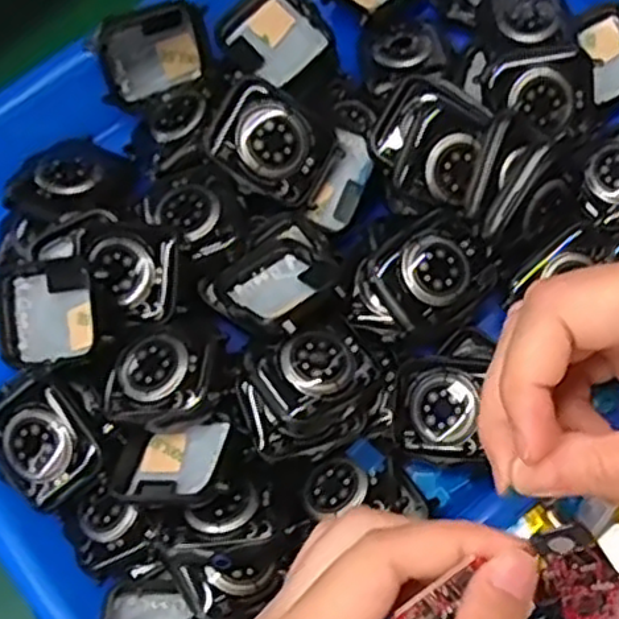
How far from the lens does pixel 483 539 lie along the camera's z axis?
197mm

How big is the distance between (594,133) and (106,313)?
0.197 metres

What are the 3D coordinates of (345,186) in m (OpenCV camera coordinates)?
(0.016, -0.044, 0.324)

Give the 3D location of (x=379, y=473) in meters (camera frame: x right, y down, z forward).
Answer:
(0.024, 0.056, 0.268)

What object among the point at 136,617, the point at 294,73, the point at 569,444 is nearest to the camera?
the point at 569,444

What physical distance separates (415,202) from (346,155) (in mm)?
39

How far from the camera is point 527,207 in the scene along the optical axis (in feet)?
0.935

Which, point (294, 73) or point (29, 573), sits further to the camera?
point (294, 73)

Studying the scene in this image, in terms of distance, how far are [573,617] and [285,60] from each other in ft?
0.799

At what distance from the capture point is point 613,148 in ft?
1.032

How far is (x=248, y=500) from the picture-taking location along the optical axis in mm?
268

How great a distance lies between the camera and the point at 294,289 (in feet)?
0.986

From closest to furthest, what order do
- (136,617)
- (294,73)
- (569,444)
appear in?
(569,444) → (136,617) → (294,73)

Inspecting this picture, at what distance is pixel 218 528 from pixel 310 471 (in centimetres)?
3.8

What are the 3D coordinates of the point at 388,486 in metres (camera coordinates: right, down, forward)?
(0.027, 0.060, 0.266)

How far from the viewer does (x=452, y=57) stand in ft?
1.101

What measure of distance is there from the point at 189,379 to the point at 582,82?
0.183m

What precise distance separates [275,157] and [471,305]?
0.090 metres

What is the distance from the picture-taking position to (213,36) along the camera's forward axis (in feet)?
1.153

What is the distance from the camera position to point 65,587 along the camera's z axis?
0.898ft

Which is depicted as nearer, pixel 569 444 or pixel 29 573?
pixel 569 444

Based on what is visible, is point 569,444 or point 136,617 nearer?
point 569,444

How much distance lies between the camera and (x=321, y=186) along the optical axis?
1.069 feet
